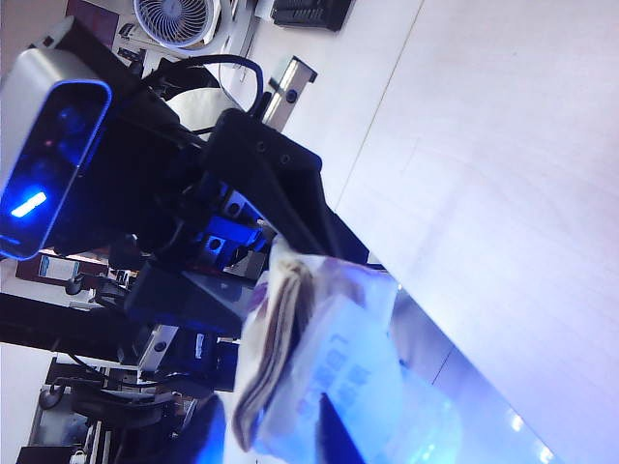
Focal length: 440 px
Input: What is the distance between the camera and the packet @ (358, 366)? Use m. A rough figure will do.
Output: 0.11
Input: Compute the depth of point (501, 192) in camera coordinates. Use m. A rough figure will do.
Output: 0.29
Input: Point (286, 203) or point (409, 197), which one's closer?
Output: point (286, 203)
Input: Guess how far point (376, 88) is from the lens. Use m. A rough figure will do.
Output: 0.48
